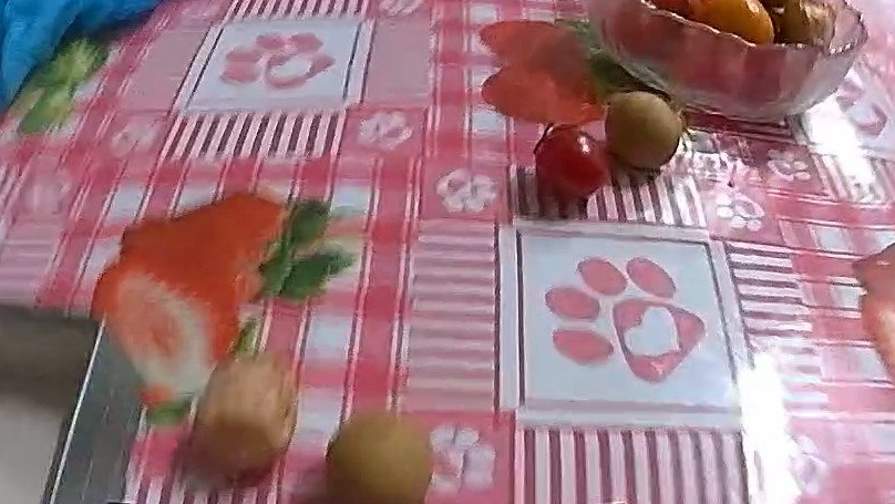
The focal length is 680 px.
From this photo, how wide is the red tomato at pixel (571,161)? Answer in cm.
2.5 centimeters.
